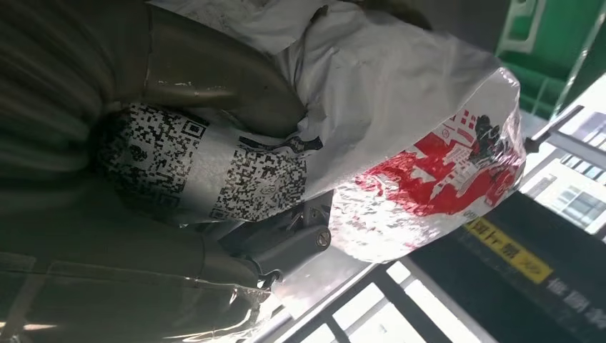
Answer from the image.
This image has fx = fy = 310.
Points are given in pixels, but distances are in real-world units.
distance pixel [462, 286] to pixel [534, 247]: 8.1 cm
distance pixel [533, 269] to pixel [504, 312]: 5.2 cm
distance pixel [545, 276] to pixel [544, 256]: 2.0 cm
